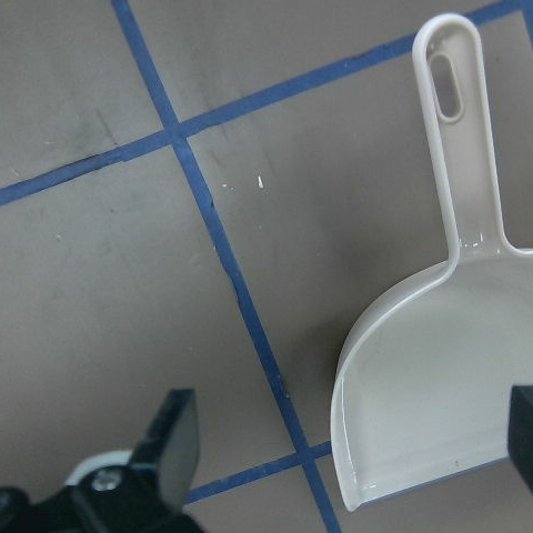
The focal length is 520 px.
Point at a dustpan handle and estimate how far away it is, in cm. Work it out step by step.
Position in the image: (468, 177)
Edges: (429, 141), (490, 132)
Apparent size = √((490 − 429)² + (141 − 132)²) = 62 px
Physical size ≈ 3.1 cm
Distance = focal length × physical size / apparent size = 520 × 3.1 / 62 = 26.0 cm
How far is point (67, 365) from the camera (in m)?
0.35
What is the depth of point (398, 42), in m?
0.33
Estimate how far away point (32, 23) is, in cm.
31.6
